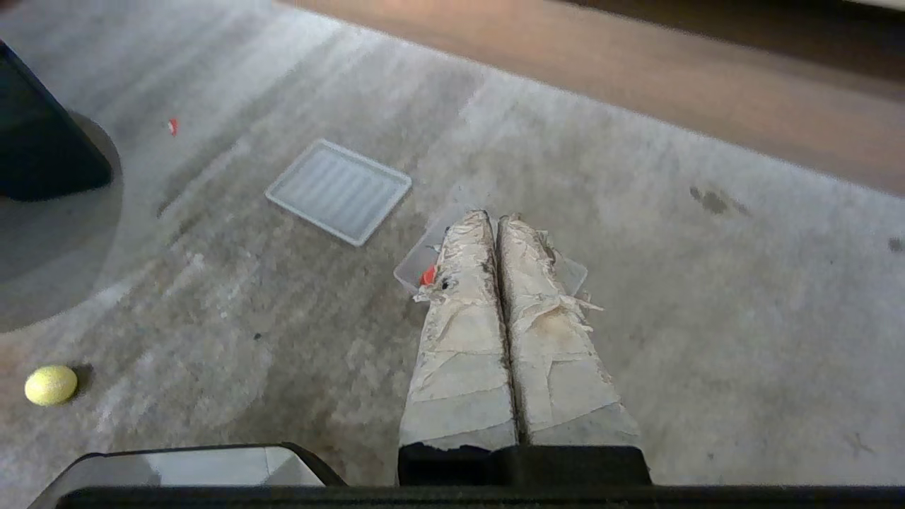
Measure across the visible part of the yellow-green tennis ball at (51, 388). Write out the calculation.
True size ≈ 6.4 cm
Opposite edges: (51, 365), (51, 404)
Size in the image = 404 - 365 = 39 px
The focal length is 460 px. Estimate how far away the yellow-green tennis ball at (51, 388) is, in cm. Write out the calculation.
Distance from the camera = focal length · true size / size in the image = 460 · 6.4 / 39 = 75.5 cm
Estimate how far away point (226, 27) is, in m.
1.350
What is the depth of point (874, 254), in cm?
75.5
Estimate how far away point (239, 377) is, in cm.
77.5
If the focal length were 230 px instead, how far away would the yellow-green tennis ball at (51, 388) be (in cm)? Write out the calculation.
Distance from the camera = focal length · true size / size in the image = 230 · 6.4 / 39 = 37.7 cm
